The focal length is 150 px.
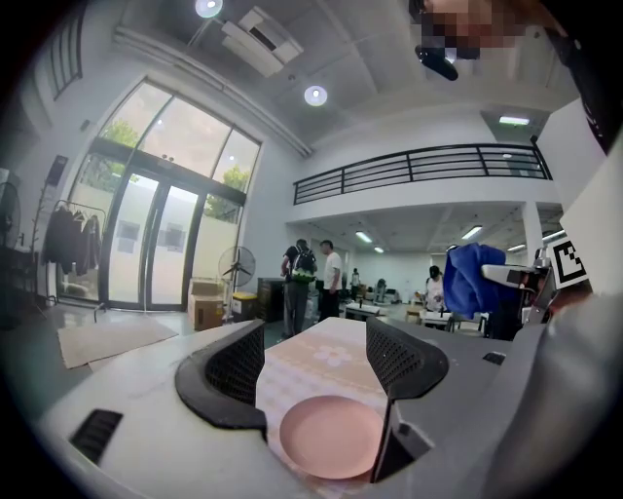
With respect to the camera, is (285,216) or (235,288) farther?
(285,216)

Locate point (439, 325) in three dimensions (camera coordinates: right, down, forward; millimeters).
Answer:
(1991, 1230, 1836)

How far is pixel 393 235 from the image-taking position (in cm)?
488.0

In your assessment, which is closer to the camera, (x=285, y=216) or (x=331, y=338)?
(x=331, y=338)

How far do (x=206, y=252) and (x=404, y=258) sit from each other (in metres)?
7.37

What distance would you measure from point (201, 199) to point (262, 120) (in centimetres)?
255.8

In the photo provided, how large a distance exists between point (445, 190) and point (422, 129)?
1.78 meters

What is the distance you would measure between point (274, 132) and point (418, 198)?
13.498 feet

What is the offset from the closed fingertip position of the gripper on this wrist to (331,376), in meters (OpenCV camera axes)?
(0.048, 0.433, 0.351)

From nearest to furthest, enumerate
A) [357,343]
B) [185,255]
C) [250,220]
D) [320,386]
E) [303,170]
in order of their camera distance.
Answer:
[320,386] → [357,343] → [185,255] → [250,220] → [303,170]

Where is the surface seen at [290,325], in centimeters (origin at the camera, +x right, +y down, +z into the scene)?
(-40.4, 117.0, 212.3)

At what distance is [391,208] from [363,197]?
625 mm

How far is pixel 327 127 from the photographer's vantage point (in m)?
3.85

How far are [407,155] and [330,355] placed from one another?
3.63 meters

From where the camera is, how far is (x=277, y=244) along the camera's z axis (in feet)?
12.68

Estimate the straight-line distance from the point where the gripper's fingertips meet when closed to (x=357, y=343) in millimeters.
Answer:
839

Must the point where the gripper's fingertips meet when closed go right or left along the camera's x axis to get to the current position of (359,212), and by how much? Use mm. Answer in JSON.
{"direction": "right", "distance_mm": 873}

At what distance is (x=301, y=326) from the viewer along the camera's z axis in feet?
7.02

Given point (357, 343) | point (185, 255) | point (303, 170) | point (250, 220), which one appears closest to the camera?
point (357, 343)

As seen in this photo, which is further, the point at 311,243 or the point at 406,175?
the point at 311,243

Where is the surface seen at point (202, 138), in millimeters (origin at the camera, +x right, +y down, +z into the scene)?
(-2533, -2463, 2345)

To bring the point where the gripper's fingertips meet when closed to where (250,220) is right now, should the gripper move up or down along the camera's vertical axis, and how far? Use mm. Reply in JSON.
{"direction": "up", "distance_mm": 715}

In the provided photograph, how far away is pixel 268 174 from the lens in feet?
11.67

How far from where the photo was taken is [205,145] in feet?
7.97

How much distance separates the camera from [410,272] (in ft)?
20.17

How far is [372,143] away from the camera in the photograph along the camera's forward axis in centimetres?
307.1

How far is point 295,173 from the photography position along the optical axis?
4.32 meters
